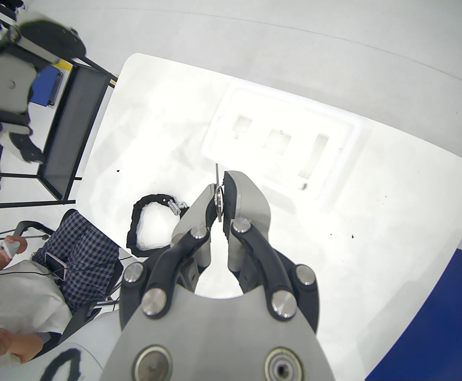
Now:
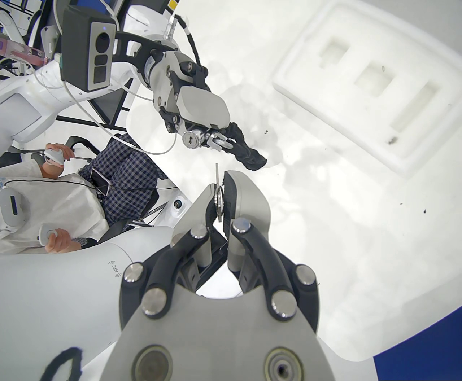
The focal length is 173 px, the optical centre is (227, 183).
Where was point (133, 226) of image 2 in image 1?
[99, 308]
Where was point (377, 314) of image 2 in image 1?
[347, 341]
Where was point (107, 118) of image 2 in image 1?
[58, 194]
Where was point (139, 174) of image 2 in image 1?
[98, 249]
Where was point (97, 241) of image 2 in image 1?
[61, 334]
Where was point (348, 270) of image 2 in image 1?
hidden
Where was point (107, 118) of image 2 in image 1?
[59, 194]
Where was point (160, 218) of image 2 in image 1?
hidden
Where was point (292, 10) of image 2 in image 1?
[206, 93]
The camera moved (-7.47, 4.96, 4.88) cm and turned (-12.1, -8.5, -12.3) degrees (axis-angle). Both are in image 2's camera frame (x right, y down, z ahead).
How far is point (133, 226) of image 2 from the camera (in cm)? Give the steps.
In image 1: (99, 308)
Lens distortion: too large to triangulate
Depth by eye: about 84.4 cm
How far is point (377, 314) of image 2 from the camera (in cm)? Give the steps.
In image 1: (347, 341)
Lens distortion: too large to triangulate
Depth by eye: about 34.0 cm
